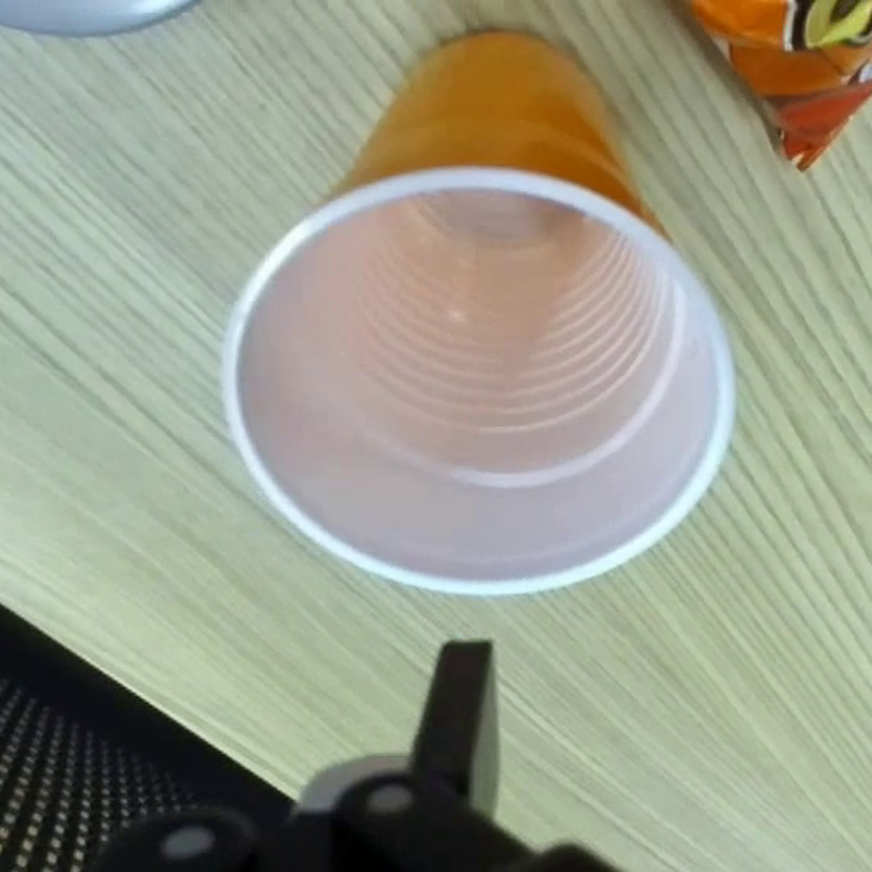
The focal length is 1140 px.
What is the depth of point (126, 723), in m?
0.782
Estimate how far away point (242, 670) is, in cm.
42.5
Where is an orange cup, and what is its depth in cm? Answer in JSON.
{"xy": [477, 355], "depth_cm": 28.7}
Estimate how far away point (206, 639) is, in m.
0.415
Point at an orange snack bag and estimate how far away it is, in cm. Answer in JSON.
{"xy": [811, 49], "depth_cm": 22.4}
